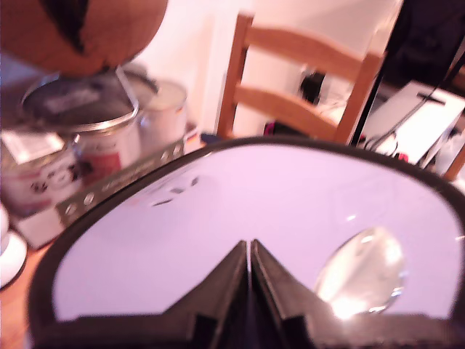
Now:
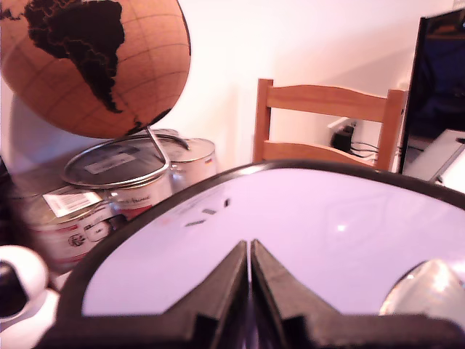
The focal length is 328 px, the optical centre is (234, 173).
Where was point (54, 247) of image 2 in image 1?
[15, 194]
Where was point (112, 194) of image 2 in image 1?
[75, 139]
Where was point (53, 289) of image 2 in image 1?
[16, 231]
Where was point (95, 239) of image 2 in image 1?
[58, 187]
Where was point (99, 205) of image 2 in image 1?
[63, 153]
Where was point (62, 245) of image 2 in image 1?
[23, 192]
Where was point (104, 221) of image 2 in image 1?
[67, 169]
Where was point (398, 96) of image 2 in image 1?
[373, 63]
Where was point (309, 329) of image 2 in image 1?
on the gripper
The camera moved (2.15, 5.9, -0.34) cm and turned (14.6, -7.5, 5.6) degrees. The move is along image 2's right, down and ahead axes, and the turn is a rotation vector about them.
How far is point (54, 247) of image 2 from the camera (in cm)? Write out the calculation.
In image 1: (15, 194)
Lens distortion: small
Corrected for the turn = (15, 194) rotated by (-14.6, 7.5, -5.6) degrees = (69, 296)
Disparity in y = 296 − 247 = 49 px
Pixels from centre = 296 − 173 = 123 px
Depth = (focal length × move down − pixels from centre × move ahead) ÷ disparity = (328 × 5.9 − 123 × (-0.34)) ÷ 49 = (1935.2 − (-41.82)) ÷ 49 = 1977.02 ÷ 49 = 40.3 cm
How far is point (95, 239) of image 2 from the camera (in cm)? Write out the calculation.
In image 1: (58, 187)
Lens distortion: small
Corrected for the turn = (58, 187) rotated by (-14.6, 7.5, -5.6) degrees = (109, 285)
Disparity in y = 285 − 239 = 46 px
Pixels from centre = 285 − 173 = 112 px
Depth = (focal length × move down − pixels from centre × move ahead) ÷ disparity = (328 × 5.9 − 112 × (-0.34)) ÷ 46 = (1935.2 − (-38.08)) ÷ 46 = 1973.28 ÷ 46 = 42.9 cm
